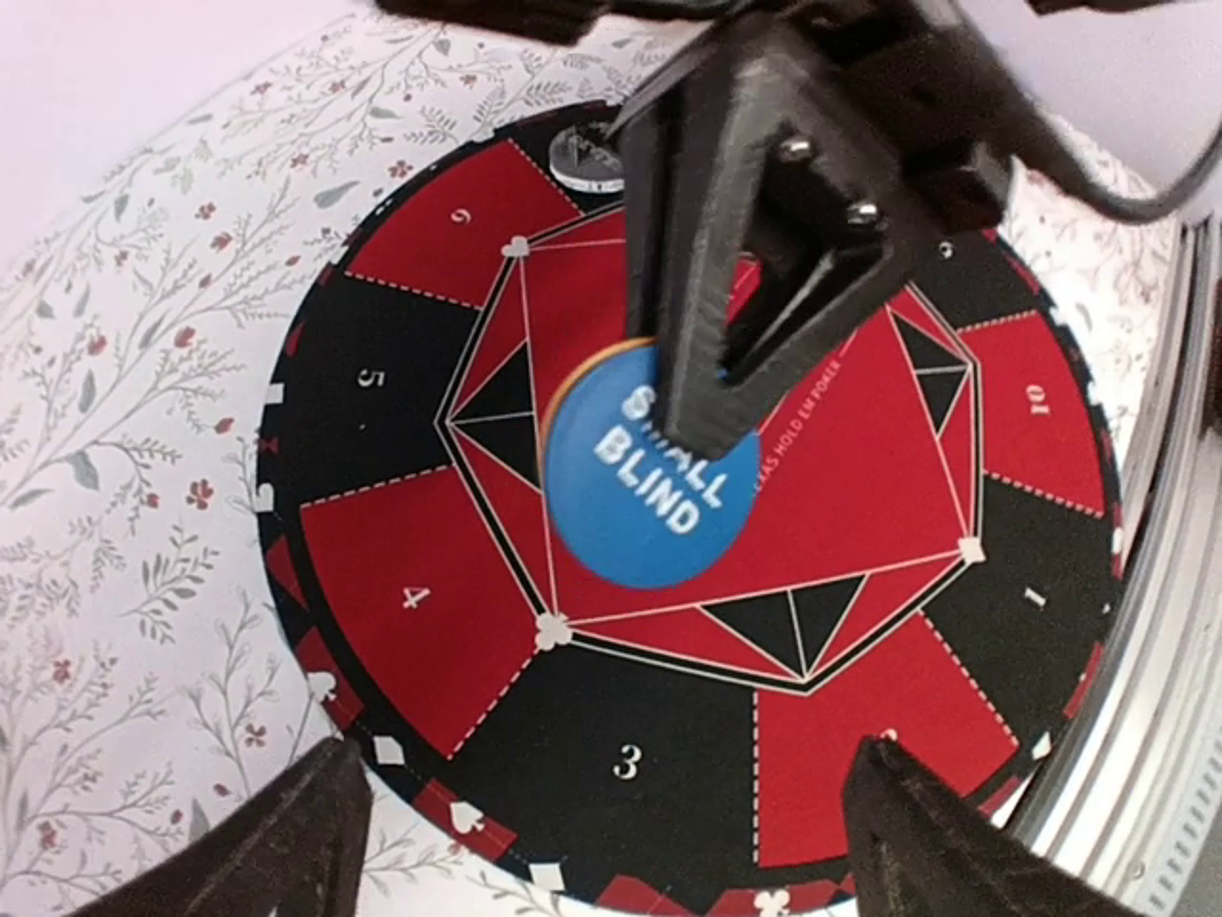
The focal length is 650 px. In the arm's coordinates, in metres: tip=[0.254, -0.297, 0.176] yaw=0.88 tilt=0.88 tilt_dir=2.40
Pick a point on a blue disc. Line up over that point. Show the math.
Blue disc: at (621, 505)
Spot straight below the gripper: (584, 751)
Offset right in the picture: about 0.003 m
Offset up in the picture: about 0.049 m
Picture right, in the arm's axes = (cos(yaw), sin(yaw)) = (cos(0.88), sin(0.88)) = (0.637, 0.771)
Picture up, in the arm's axes = (-sin(yaw), cos(yaw)) = (-0.771, 0.637)
Move = offset right * picture right + offset up * picture up = 0.003 * (0.637, 0.771) + 0.049 * (-0.771, 0.637) = (-0.036, 0.034) m
New position = tip + move = (0.254, -0.297) + (-0.036, 0.034) = (0.218, -0.263) m
Length of the move = sqrt((-0.036)^2 + 0.034^2) = 0.050 m
Lined up before moving (within 0.02 m)? 0.050 >= 0.02, so no
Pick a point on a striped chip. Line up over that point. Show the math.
Striped chip: at (589, 157)
Spot straight below the gripper: (584, 751)
Offset right in the picture: about -0.001 m
Offset up in the picture: about 0.329 m
Picture right, in the arm's axes = (cos(yaw), sin(yaw)) = (cos(0.88), sin(0.88)) = (0.637, 0.771)
Picture up, in the arm's axes = (-sin(yaw), cos(yaw)) = (-0.771, 0.637)
Move = offset right * picture right + offset up * picture up = -0.001 * (0.637, 0.771) + 0.329 * (-0.771, 0.637) = (-0.254, 0.209) m
New position = tip + move = (0.254, -0.297) + (-0.254, 0.209) = (0.000, -0.088) m
Length of the move = sqrt((-0.254)^2 + 0.209^2) = 0.329 m
Lined up before moving (within 0.02 m)? 0.329 >= 0.02, so no
